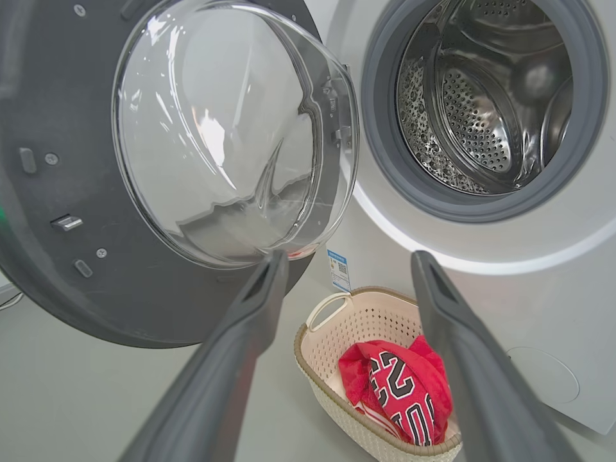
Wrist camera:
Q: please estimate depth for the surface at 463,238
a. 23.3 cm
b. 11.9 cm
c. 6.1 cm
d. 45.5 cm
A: d. 45.5 cm
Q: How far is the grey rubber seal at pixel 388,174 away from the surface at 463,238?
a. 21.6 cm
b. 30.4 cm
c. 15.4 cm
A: c. 15.4 cm
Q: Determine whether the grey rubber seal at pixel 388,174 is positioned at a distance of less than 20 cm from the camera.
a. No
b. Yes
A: a. No
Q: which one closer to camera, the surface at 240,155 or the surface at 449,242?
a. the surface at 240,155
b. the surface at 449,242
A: a. the surface at 240,155
